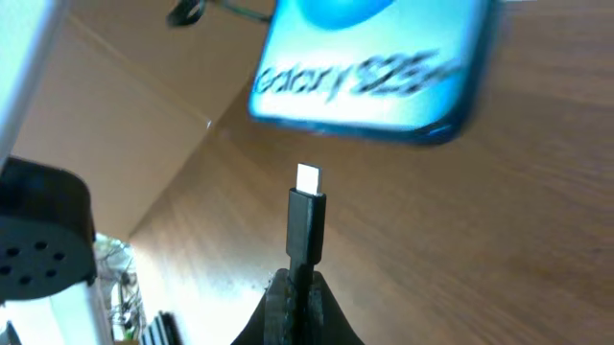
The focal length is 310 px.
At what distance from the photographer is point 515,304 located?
0.281 m

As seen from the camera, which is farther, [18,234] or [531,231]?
[531,231]

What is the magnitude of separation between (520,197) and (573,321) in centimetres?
11.7

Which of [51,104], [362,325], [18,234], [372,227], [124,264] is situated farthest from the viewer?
[124,264]

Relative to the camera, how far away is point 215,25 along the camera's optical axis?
2.466ft

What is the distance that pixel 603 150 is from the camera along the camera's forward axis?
0.298 metres

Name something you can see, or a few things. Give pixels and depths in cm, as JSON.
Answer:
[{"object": "charger", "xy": [307, 220], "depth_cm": 8.6}]

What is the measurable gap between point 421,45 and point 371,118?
0.018m

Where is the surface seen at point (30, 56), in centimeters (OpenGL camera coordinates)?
(-15.3, 6.5, -17.3)

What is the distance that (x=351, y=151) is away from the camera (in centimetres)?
49.8

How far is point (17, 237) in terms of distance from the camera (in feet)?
0.625

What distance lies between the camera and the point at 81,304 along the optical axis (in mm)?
244

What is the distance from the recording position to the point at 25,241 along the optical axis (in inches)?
7.63

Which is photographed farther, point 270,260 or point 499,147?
point 270,260

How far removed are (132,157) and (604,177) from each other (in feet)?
2.840

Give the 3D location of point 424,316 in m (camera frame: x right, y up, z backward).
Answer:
(0.125, -0.150, -0.320)

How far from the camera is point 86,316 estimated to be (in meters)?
0.252

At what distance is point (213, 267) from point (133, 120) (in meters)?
0.430
